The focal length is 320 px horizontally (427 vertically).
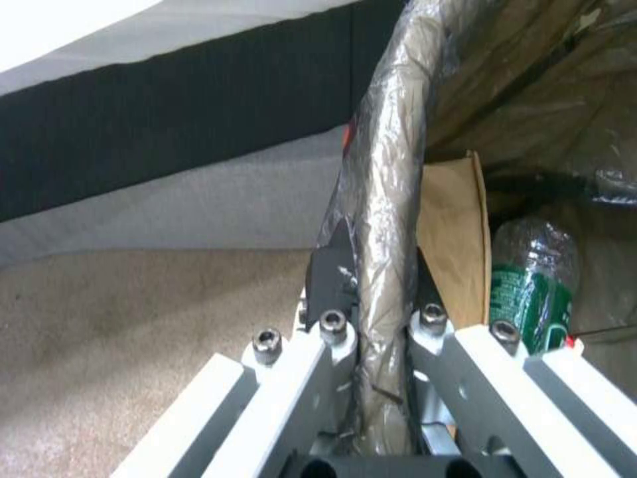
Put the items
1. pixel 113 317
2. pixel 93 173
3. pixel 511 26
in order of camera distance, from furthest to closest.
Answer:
pixel 113 317, pixel 93 173, pixel 511 26

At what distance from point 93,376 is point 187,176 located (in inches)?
9.13

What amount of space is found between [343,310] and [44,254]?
549 millimetres

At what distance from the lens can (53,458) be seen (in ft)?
1.211

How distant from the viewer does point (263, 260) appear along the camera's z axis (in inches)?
18.96

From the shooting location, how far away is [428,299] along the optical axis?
0.105 metres

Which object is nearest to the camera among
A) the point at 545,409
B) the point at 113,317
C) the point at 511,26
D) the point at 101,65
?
the point at 545,409

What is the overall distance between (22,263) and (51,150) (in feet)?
0.902

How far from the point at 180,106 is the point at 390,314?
0.959ft

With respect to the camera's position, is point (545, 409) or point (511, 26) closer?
point (545, 409)

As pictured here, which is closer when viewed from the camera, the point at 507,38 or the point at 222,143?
the point at 507,38

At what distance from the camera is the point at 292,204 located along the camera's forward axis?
430 millimetres

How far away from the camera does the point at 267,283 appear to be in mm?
468

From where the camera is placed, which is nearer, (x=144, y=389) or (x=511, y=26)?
(x=511, y=26)

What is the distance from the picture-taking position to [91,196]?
0.369 meters

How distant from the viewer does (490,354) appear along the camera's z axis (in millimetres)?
75

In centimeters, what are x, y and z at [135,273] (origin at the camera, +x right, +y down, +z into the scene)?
(-26.7, 3.5, 47.0)

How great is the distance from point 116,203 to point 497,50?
426 mm

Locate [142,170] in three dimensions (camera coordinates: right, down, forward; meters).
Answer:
(-0.195, -0.059, 0.357)

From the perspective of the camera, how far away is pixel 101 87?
0.891ft

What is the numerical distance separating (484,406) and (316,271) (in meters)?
0.059

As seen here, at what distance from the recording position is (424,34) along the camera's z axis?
11.9 cm

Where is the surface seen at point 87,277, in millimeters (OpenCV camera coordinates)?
(-336, 39, 467)
